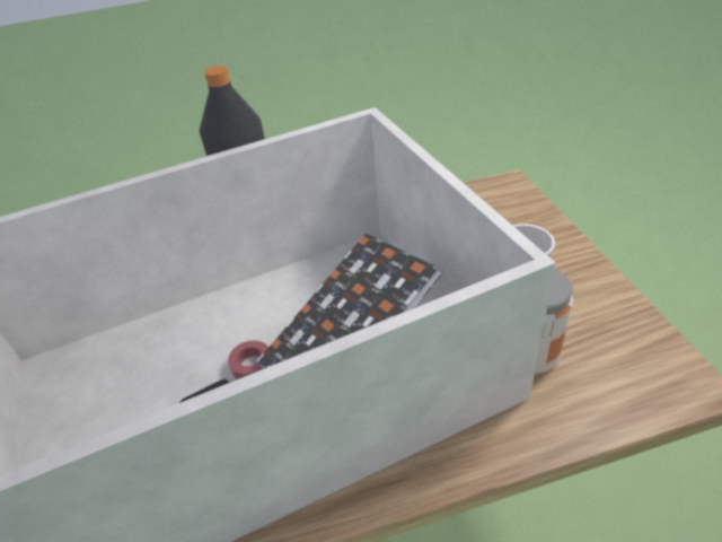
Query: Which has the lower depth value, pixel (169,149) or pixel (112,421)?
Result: pixel (112,421)
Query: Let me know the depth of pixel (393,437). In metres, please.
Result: 0.61 m
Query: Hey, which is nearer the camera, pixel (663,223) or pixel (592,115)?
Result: pixel (663,223)
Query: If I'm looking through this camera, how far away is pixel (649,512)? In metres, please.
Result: 1.20 m
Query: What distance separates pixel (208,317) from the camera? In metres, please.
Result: 0.84 m
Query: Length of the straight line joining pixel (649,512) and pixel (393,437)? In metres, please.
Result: 0.90 m
